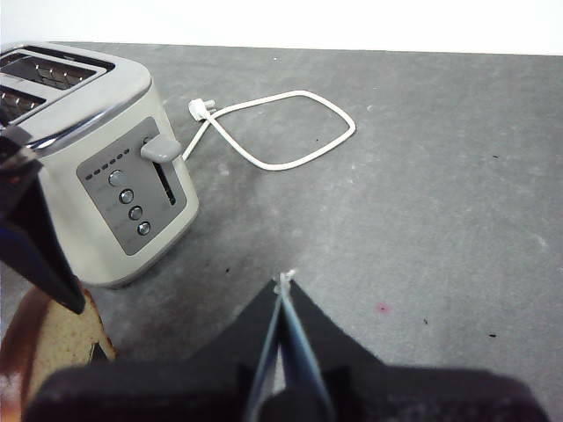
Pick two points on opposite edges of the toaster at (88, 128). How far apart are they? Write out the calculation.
Physical size ≈ 24.3 cm
Endpoints: (47, 44), (154, 260)
Apparent size = √((154 - 47)² + (260 - 44)²) = 241 px
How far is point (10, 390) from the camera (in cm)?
20.1
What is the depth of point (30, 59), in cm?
39.5
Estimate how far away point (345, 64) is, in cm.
69.4
